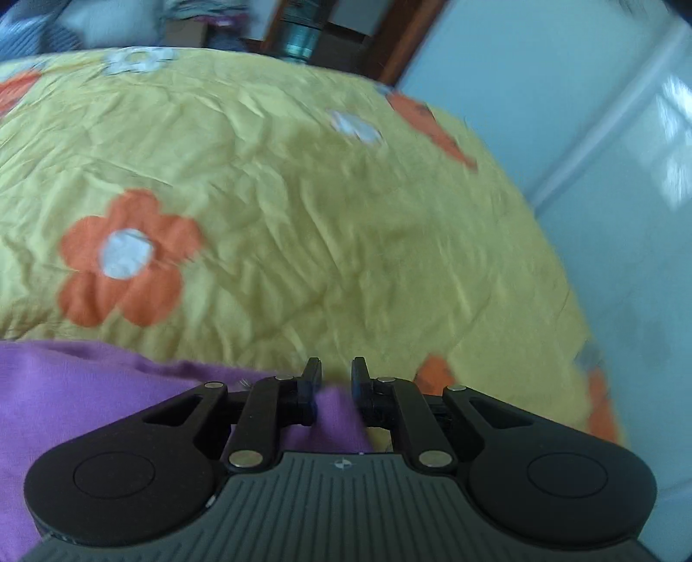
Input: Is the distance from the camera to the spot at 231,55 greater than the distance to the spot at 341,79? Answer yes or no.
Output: no
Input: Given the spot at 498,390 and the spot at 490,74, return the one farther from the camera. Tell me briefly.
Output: Looks like the spot at 490,74.
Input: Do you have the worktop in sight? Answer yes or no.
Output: no
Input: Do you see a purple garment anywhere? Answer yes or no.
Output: yes
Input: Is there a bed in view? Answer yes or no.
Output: yes
